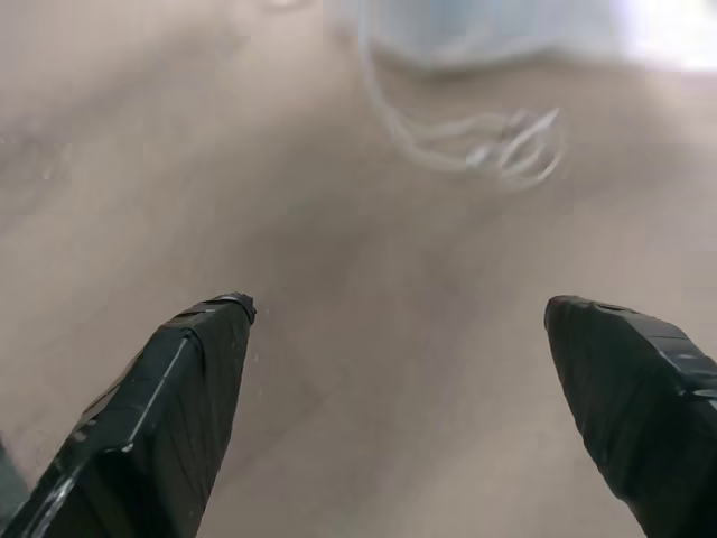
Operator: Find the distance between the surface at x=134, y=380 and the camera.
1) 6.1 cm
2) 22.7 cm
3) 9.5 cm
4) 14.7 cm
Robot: 1
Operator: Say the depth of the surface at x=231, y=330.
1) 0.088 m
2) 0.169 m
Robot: 1
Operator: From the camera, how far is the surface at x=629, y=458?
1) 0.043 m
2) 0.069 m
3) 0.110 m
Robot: 2
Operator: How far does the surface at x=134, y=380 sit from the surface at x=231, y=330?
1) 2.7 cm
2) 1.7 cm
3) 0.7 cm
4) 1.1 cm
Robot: 1
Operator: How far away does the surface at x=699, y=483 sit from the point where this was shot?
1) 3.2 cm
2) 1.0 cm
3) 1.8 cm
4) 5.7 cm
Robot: 4
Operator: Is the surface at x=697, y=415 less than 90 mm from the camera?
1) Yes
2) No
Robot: 1
